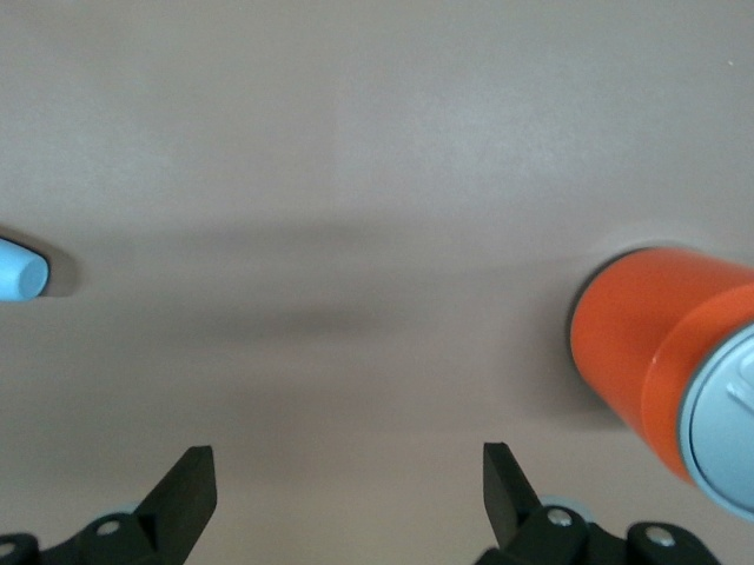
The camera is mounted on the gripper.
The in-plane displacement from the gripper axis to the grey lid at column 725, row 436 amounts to 24.8 cm to the right and 6.1 cm down.
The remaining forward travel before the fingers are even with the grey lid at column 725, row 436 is 13.7 cm.
